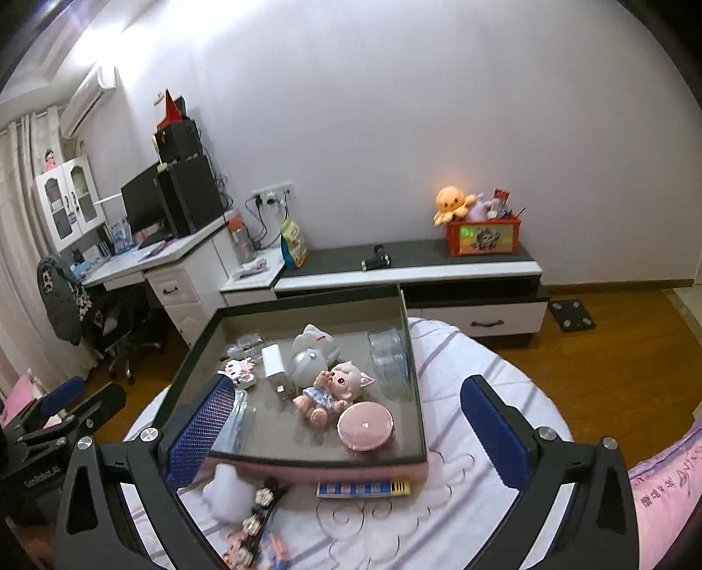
- front-most of the surface at 335,159, the blue-yellow flat packet at pixel 364,488: the blue-yellow flat packet at pixel 364,488
- lens-to-surface at 397,268 distance: 44.2in
- measured depth of the surface at 271,171: 49.1in
- depth to the surface at 187,162: 40.6in
